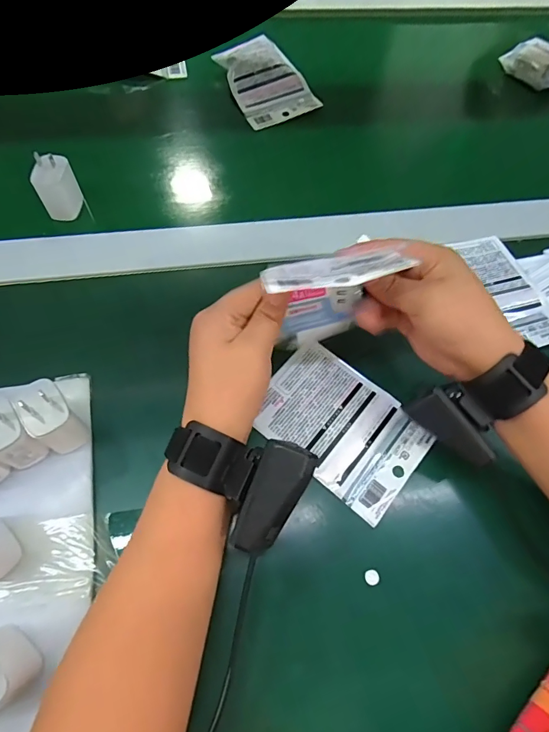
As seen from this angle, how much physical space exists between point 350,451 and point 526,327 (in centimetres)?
21.0

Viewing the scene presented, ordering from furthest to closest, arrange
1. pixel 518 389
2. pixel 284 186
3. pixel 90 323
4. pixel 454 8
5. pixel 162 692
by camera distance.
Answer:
1. pixel 284 186
2. pixel 454 8
3. pixel 90 323
4. pixel 518 389
5. pixel 162 692

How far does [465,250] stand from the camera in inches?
17.32

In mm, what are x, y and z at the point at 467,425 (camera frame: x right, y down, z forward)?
(137, 42, 297)

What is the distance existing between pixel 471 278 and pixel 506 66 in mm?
518

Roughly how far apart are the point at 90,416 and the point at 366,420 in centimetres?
22.7

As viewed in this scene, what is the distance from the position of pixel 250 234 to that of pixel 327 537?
0.963 ft

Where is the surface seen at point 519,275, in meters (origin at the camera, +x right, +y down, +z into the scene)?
(0.243, -0.090, 0.416)

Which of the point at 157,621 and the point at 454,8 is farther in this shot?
the point at 454,8

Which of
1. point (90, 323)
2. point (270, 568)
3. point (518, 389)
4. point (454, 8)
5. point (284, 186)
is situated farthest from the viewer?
point (284, 186)

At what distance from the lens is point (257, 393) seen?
0.916 feet

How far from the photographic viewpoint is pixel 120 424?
13.46 inches

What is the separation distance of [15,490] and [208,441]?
166mm

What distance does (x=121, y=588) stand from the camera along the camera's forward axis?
240mm

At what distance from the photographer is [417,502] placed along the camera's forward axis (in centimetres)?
33.4

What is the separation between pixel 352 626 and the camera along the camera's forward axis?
29.8cm

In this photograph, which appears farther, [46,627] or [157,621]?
[46,627]

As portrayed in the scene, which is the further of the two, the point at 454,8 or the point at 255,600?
the point at 454,8

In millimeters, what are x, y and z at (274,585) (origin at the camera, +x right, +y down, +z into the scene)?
(0, 156, 298)

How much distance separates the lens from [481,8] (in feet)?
2.33

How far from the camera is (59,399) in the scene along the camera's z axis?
29.2cm

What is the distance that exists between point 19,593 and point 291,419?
226 mm

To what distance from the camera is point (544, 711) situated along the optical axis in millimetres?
263
